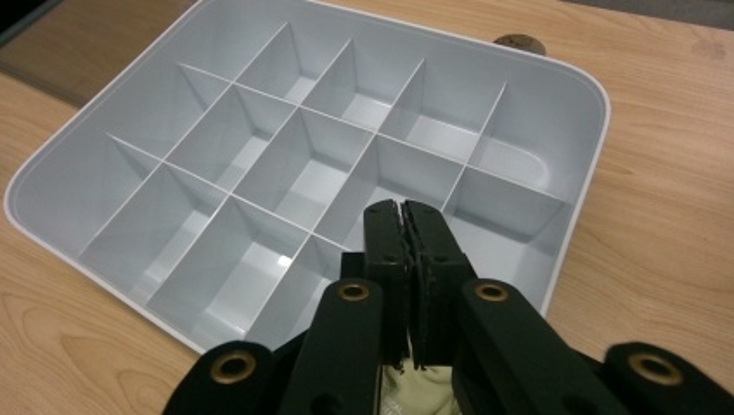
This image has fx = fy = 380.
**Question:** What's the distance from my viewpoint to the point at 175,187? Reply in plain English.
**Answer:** Estimated at 27.2 cm.

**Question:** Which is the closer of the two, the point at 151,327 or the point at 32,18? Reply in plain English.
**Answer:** The point at 151,327 sits closer.

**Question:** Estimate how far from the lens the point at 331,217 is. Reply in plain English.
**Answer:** The depth is 23.2 cm.

